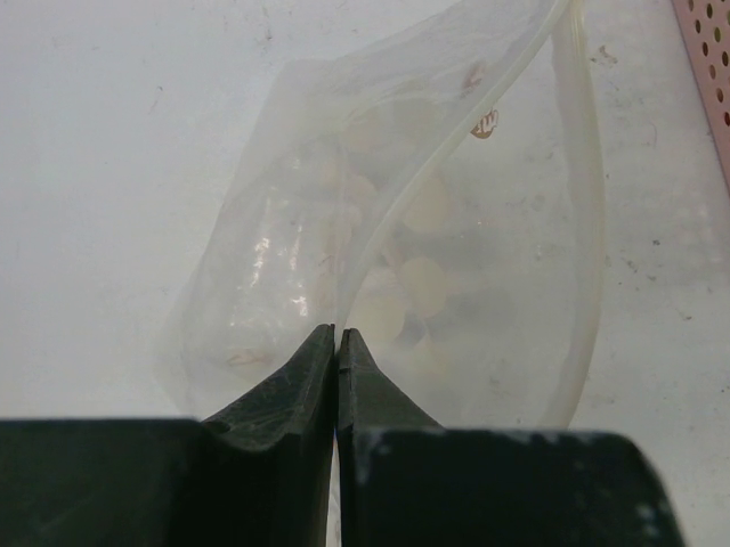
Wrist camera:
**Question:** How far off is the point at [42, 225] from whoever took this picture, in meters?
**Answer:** 0.399

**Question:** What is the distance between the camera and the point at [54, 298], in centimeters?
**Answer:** 39.1

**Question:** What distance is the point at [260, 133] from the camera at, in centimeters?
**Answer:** 37.0

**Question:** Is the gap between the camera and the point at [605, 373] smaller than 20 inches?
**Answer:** yes

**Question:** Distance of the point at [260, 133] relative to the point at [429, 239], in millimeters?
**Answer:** 150

